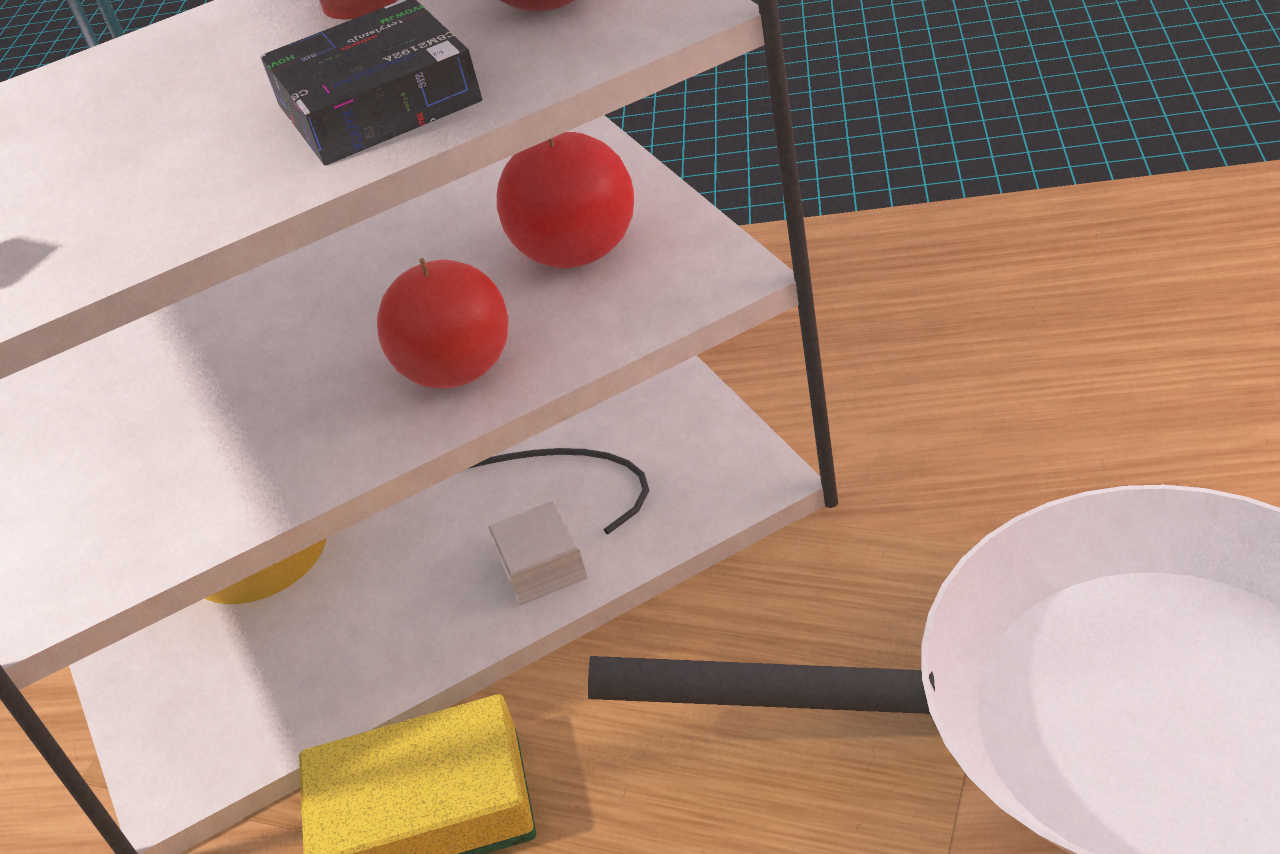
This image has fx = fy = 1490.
Between the sponge located at 420,786 and the box located at 371,79, the more distant from the lens is the sponge.
Ranking the block located at 538,552 and pixel 446,132 by depth, the farther comes out as the block located at 538,552.
The camera sees pixel 1030,570 at a depth of 0.81 m.
From the viewpoint of this photo, pixel 149,14 is 3.60 m away.
In this image, the depth of pixel 951,138 is roughly 2.60 m.
Comparing pixel 425,57 and pixel 433,4, the smaller distance from the camera belongs to pixel 425,57.
The camera is separated from pixel 1122,774 by 0.73 m.
